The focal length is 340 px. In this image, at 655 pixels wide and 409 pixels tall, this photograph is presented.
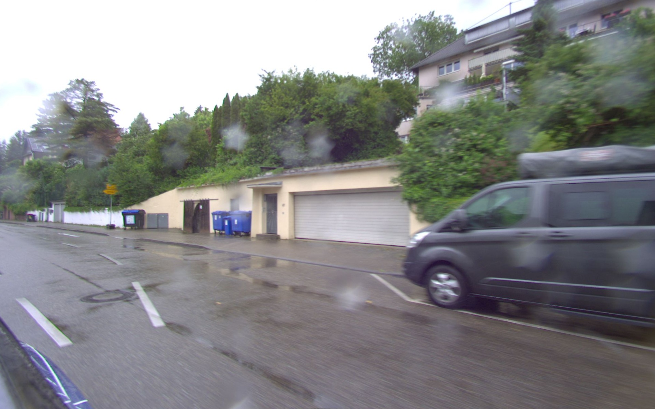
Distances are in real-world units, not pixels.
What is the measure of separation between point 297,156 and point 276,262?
880cm

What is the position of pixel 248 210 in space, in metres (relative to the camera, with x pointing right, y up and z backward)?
(-4.05, -0.40, -18.59)

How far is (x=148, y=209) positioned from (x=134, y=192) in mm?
1698

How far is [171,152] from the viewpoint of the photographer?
2657 cm

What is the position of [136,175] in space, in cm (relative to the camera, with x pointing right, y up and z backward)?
(-1432, 207, -2621)

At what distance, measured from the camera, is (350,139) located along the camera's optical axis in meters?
22.0

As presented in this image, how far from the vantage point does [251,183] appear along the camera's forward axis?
58.7 feet

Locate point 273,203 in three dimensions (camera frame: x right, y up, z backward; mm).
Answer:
(-2573, -8, -17907)

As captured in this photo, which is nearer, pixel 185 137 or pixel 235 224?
pixel 235 224

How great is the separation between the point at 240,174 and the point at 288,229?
496 centimetres

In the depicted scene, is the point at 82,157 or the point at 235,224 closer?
the point at 235,224

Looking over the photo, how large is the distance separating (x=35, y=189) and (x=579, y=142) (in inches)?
2725

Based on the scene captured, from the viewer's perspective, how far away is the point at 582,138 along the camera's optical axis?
8462 millimetres

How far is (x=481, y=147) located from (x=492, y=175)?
3.13 feet

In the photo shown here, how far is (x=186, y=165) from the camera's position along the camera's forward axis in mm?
28731

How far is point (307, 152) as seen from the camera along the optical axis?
64.1 feet

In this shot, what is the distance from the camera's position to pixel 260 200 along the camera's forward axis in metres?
17.4

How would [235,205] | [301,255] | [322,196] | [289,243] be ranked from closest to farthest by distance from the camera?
[301,255] → [322,196] → [289,243] → [235,205]

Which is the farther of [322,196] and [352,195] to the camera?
[322,196]

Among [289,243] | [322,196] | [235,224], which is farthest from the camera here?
[235,224]

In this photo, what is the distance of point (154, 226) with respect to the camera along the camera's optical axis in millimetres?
26028

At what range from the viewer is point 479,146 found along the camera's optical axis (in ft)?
32.3

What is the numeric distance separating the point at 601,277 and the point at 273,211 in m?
15.1
